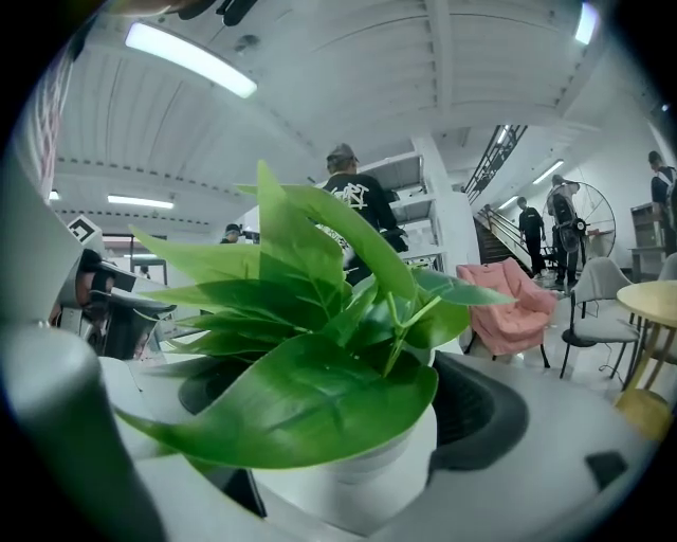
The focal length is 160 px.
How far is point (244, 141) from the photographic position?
5.698 feet

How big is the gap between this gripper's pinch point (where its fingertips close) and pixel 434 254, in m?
1.406

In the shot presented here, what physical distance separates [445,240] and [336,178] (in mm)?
1296

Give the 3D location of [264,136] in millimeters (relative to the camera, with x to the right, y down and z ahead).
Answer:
(-1110, -1952, 1756)

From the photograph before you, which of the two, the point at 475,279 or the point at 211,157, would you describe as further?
the point at 211,157

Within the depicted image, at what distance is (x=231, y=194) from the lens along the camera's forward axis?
2943 millimetres

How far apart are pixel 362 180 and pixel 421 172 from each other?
1.158 m

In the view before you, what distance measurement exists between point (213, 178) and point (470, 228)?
530.3 centimetres

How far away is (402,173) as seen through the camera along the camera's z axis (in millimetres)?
1492

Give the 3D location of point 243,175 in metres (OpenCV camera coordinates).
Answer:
(-1.855, -1.825, 2.469)

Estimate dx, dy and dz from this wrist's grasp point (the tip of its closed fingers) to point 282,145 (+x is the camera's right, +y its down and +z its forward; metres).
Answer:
(-0.919, -2.025, 1.926)

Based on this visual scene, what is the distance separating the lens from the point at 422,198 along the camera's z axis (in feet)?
4.005

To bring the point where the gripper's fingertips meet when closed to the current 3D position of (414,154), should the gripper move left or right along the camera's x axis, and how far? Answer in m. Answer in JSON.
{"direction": "right", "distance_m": 0.669}

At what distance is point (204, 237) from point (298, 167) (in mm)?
3766

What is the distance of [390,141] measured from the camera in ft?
6.823

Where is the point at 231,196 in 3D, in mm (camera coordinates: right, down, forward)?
(-2482, -1691, 2962)

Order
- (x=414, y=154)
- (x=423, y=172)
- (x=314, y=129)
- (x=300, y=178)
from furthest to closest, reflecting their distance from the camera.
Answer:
(x=300, y=178) > (x=314, y=129) > (x=423, y=172) > (x=414, y=154)

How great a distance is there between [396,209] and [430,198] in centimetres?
31.4

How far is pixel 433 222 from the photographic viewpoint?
1643 millimetres

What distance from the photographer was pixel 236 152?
1.900 m

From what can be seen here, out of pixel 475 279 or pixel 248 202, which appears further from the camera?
pixel 248 202

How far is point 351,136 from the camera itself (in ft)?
6.594

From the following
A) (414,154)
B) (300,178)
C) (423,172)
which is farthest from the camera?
(300,178)

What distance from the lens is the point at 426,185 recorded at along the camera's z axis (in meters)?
1.637

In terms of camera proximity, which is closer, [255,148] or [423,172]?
[423,172]

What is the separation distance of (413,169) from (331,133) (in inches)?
56.35
